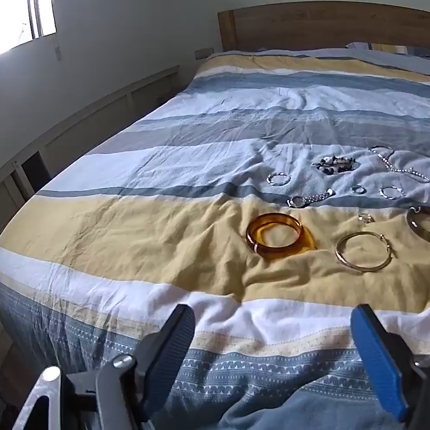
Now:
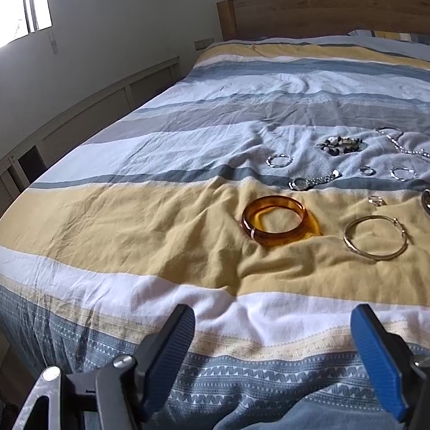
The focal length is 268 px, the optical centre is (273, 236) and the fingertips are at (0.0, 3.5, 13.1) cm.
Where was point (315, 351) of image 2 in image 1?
[310, 348]
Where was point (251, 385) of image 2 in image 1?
[257, 376]
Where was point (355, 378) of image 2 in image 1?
[342, 370]
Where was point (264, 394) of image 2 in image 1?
[267, 384]
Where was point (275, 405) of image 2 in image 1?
[277, 394]
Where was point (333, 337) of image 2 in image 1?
[324, 337]
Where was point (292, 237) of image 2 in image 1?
[290, 250]
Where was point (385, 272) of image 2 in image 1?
[371, 282]
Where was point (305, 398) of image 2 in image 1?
[301, 388]
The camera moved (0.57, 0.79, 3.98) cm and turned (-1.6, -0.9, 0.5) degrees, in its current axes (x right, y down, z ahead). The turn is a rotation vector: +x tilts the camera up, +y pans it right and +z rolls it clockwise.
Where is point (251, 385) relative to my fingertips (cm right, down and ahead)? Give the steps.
In image 1: (257, 376)
Lens distortion: large, but it mostly cancels out here
Without the rotation = (257, 376) rotated by (1.6, 0.9, -0.5) degrees = (263, 367)
Disparity in y = 367 - 385 = -18 px
Pixels from centre = 367 - 236 = 131 px
Depth = (focal length * move down - pixels from centre * move ahead) / disparity = (268 * 0.79 - 131 * 3.98) / (-18) = (211.72 - 521.38) / (-18) = -309.66 / (-18) = 17.2 cm
Right of the camera: about -1.6 cm
Down from the camera: about 10.8 cm
Offset = (right, down, depth) - fingertips = (-1.6, 10.8, 17.2) - (0.0, 3.5, 13.1) = (-1.6, 7.3, 4.1) cm
Is that point where the fingertips would close? no
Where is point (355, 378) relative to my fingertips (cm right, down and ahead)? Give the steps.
In image 1: (342, 370)
Lens distortion: large, but it mostly cancels out here
Without the rotation = (342, 370) rotated by (1.6, 0.9, -0.5) degrees = (347, 361)
Disparity in y = 361 - 378 = -17 px
Pixels from centre = 361 - 236 = 125 px
Depth = (focal length * move down - pixels from centre * move ahead) / disparity = (268 * 0.79 - 125 * 3.98) / (-17) = (211.72 - 497.5) / (-17) = -285.78 / (-17) = 16.8 cm
Right of the camera: about 5.9 cm
Down from the camera: about 10.3 cm
Offset = (right, down, depth) - fingertips = (5.9, 10.3, 16.8) - (0.0, 3.5, 13.1) = (5.9, 6.8, 3.7) cm
Is that point where the fingertips would close? no
